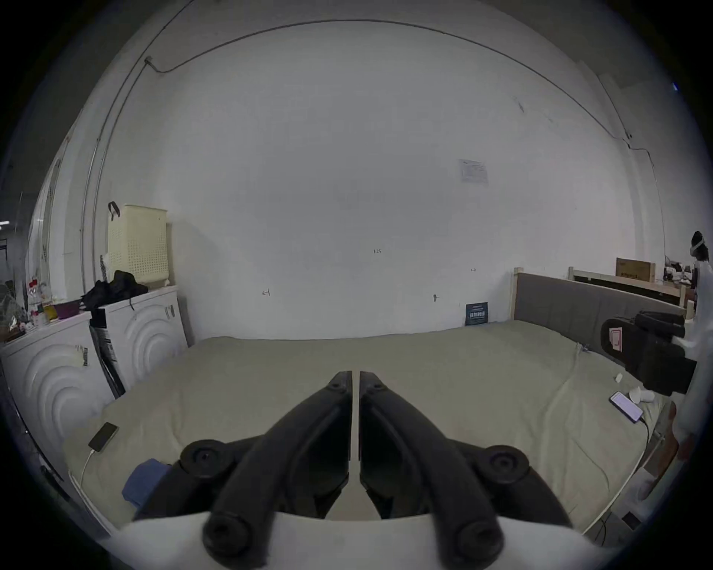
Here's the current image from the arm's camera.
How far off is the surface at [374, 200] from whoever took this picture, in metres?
about 1.110 m

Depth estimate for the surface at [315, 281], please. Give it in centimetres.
about 115.6 cm

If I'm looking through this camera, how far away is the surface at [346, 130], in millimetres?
about 1033 mm

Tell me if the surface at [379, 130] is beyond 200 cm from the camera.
nope

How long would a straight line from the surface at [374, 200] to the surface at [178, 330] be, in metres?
about 1.416 m

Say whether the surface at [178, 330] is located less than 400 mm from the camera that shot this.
nope

